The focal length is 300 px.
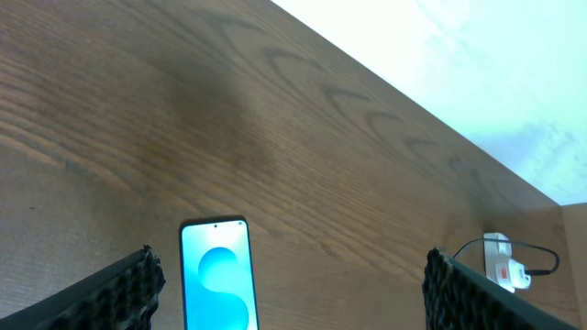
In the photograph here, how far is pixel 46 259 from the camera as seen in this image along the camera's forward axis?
250mm

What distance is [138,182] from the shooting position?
30.2 cm

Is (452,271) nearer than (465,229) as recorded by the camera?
Yes

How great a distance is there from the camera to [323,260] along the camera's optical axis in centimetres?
39.6

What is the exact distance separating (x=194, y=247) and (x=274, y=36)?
0.324 m

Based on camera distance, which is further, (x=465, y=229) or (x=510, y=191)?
(x=510, y=191)

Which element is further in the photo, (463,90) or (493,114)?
(493,114)

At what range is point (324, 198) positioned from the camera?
423 millimetres

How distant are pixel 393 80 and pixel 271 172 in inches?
13.12

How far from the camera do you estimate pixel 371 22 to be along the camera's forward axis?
469 mm

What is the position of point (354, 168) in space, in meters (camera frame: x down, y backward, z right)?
(0.004, -0.470, 0.092)

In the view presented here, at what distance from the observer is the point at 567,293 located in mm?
763

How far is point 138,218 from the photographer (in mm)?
295

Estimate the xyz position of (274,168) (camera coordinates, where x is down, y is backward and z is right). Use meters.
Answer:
(0.004, -0.394, -0.028)

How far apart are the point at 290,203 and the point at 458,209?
394mm

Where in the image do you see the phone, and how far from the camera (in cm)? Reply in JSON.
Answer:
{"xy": [217, 274], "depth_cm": 31.3}

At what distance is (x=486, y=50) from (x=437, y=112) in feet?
0.551

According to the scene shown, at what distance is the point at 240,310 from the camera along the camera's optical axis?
1.033 ft
